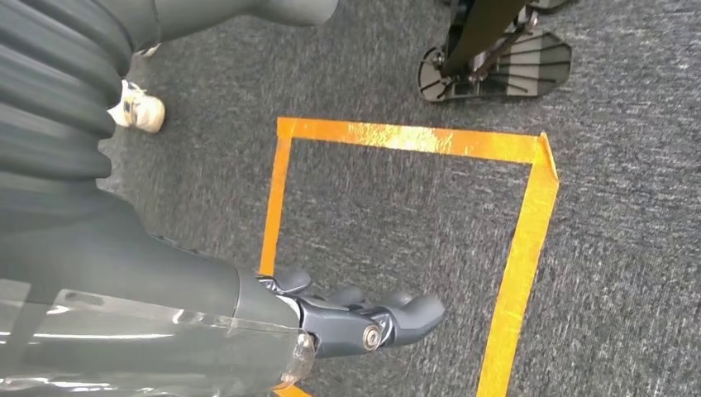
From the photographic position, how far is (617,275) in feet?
1.35

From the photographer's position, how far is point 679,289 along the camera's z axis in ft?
1.25

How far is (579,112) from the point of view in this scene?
43.3 centimetres

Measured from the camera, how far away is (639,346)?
40.0cm

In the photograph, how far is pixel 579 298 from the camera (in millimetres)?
431

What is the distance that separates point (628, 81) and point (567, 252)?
8.01 inches

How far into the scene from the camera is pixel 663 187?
388mm

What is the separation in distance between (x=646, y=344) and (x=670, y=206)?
0.15 m

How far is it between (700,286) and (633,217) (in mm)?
87

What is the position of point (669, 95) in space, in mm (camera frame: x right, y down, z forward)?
(336, -107, 386)

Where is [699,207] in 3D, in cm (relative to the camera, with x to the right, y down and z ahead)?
(35.4, 1.0, 37.2)

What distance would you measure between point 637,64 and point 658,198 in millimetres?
149

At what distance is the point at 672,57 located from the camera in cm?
38.5

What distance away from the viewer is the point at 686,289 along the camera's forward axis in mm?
379

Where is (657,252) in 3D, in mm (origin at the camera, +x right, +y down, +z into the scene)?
(328, 59, 391)

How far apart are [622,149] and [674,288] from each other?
155 millimetres

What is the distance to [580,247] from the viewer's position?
1.417ft

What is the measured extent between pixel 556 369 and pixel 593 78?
34.7 centimetres
